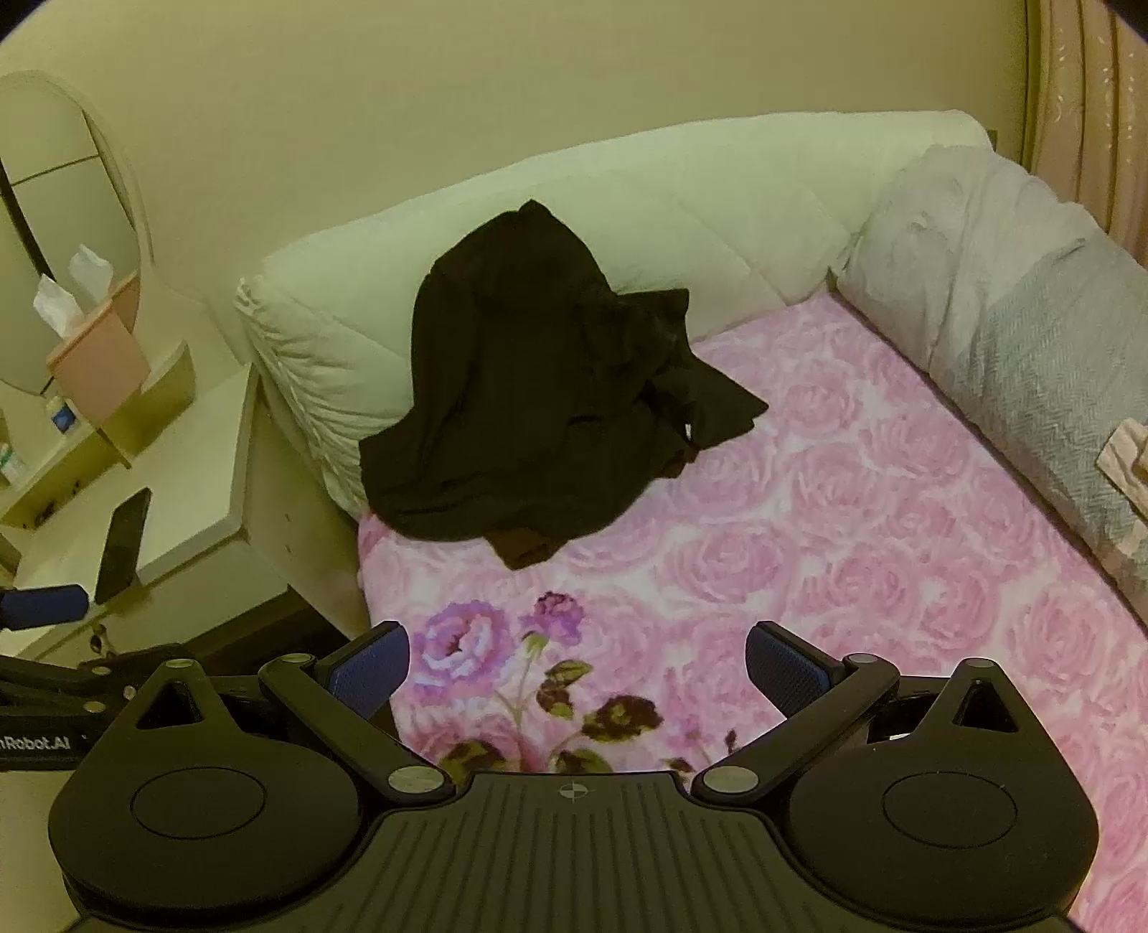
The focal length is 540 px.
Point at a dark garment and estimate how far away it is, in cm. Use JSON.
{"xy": [560, 393], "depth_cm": 63.1}
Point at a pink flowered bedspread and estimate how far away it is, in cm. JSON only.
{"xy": [862, 519], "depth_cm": 50.9}
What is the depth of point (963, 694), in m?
0.07
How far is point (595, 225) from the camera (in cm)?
63.4
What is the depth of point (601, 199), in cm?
62.8
